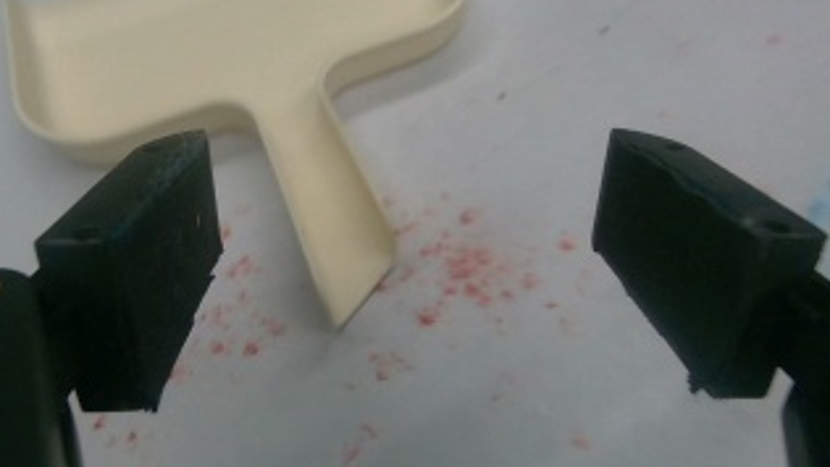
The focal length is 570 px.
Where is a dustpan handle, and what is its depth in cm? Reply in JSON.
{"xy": [345, 234], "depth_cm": 19.1}
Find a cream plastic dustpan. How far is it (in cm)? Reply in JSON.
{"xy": [216, 45], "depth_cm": 23.8}
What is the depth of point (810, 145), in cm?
19.6
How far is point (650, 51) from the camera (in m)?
0.222
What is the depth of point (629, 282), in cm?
10.1
